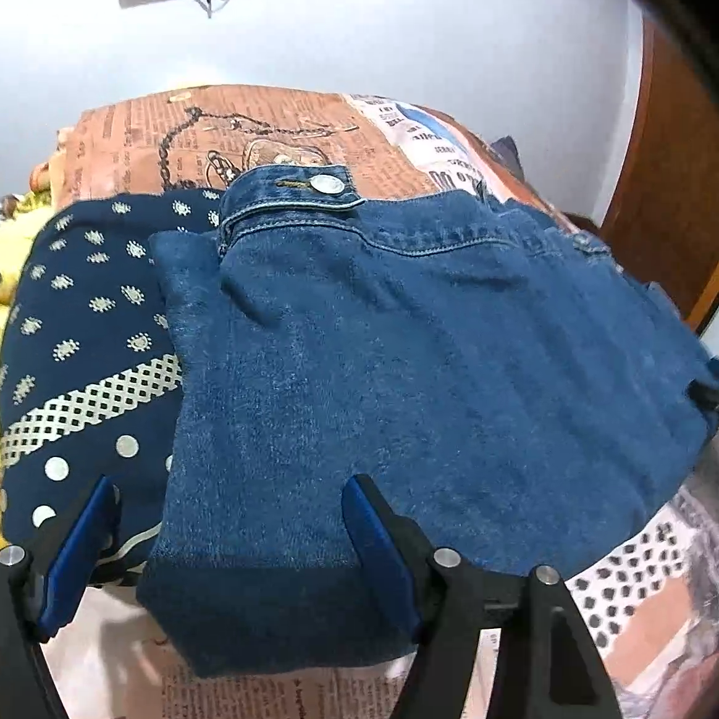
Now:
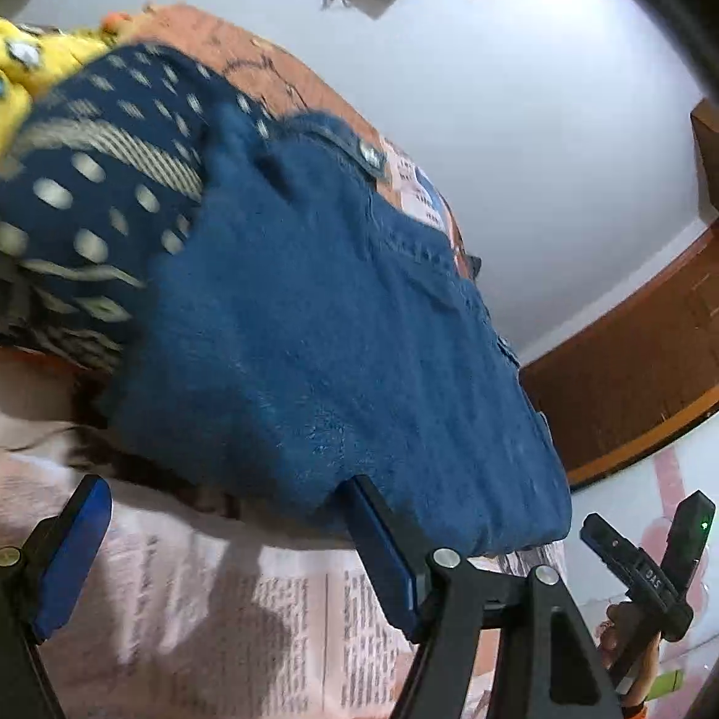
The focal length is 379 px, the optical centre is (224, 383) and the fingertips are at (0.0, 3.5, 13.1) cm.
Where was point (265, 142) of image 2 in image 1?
[218, 249]
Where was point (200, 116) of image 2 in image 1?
[148, 260]
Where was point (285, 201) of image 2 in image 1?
[259, 327]
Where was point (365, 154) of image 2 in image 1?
[322, 188]
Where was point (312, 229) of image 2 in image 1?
[305, 334]
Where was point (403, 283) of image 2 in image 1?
[445, 288]
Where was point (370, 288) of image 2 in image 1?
[405, 333]
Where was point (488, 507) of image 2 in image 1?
[633, 480]
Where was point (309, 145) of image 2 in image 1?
[254, 236]
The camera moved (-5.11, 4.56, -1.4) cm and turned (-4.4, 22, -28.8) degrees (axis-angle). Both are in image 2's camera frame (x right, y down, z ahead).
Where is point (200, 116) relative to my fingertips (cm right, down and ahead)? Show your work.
In image 1: (148, 260)
Lens distortion: large, but it mostly cancels out here
With the camera's turn undone = (148, 260) rotated by (4.4, -22, 28.8) degrees = (72, 144)
Shift in x = 72 - 200 = -128 px
Pixels from centre = 72 - 224 = -152 px
Depth = (focal length * move right - pixels from centre * move ahead) / shift = (379 * (-5.11) - (-152) * (-1.4)) / (-128) = (-1936.69 - 212.8) / (-128) = -2149.49 / (-128) = 16.8 cm
Right of the camera: about -1.3 cm
Down from the camera: about -14.5 cm
Offset = (right, down, depth) - fingertips = (-1.3, -14.5, 16.8) - (0.0, 3.5, 13.1) = (-1.3, -18.0, 3.7) cm
Between the fingers? no
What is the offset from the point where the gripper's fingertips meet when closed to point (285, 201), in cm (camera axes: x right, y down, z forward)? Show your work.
In image 1: (259, 327)
Lens distortion: large, but it mostly cancels out here
With the camera's turn undone = (259, 327) rotated by (4.4, -22, 28.8) degrees = (148, 284)
Shift in x = 148 - 285 = -137 px
Pixels from centre = 148 - 224 = -76 px
Depth = (focal length * move right - pixels from centre * move ahead) / shift = (379 * (-5.11) - (-76) * (-1.4)) / (-137) = (-1936.69 - 106.4) / (-137) = -2043.09 / (-137) = 14.9 cm
Right of the camera: about 2.6 cm
Down from the camera: about -7.9 cm
Offset = (right, down, depth) - fingertips = (2.6, -7.9, 14.9) - (0.0, 3.5, 13.1) = (2.6, -11.4, 1.8) cm
Between the fingers? no
